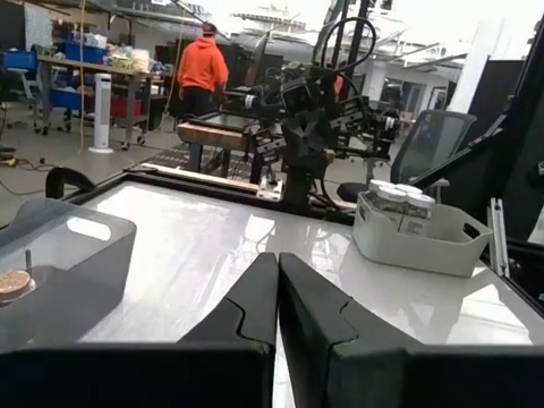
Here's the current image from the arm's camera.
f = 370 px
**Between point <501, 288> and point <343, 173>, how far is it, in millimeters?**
2502 millimeters

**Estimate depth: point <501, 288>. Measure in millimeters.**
595 millimeters

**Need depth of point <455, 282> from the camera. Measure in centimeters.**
58.5 centimeters

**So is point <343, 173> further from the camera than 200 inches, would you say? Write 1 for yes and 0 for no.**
0

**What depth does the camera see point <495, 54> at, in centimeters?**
330.0 centimeters

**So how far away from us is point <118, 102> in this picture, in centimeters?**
444.6 centimeters

